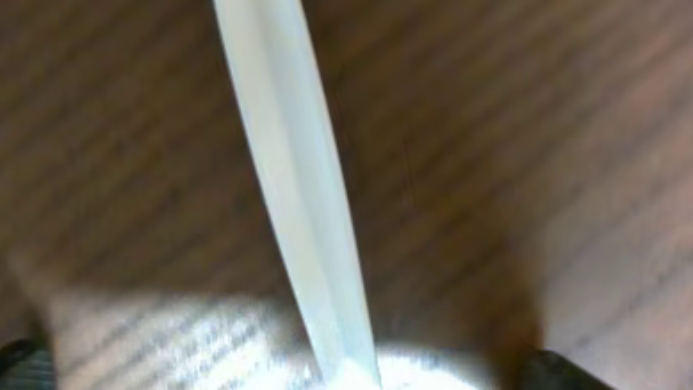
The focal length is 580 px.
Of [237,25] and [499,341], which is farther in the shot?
[499,341]

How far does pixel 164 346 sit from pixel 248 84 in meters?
0.045

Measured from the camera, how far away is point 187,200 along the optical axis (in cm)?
8.4

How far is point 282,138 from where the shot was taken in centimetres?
8.1

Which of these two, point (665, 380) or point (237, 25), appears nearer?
point (237, 25)

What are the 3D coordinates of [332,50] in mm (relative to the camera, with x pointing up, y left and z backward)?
(20, 2, -79)

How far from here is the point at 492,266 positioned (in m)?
0.092

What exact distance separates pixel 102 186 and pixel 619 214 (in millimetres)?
77

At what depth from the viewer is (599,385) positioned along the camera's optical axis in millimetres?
83

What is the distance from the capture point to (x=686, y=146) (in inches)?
3.46

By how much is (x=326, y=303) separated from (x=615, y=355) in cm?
4.8

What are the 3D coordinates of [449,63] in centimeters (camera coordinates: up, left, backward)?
(1.8, -1.4, -8.1)

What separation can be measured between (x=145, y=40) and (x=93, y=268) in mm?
36

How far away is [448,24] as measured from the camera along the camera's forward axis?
0.261 ft

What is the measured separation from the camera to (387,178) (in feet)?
0.282

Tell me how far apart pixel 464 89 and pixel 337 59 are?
18 mm

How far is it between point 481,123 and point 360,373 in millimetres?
43

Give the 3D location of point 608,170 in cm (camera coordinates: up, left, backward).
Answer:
(0.4, -3.8, -8.8)

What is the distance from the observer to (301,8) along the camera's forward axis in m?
0.076

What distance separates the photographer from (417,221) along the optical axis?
0.088 metres
